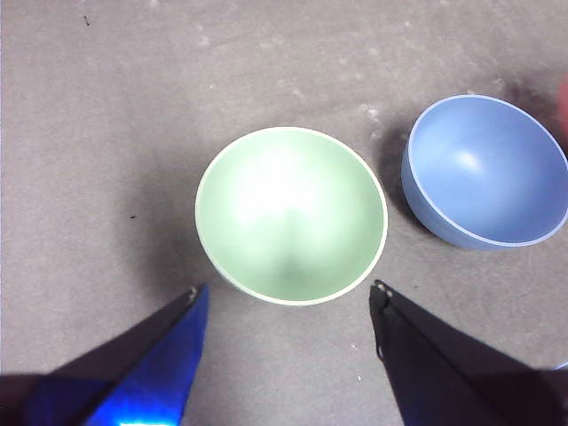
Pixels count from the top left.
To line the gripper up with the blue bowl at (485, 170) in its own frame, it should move 0.201 m right and 0.034 m down.
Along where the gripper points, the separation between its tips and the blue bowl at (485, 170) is 0.303 m.
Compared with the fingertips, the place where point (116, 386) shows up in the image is lower.
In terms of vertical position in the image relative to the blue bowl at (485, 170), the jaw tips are further down.
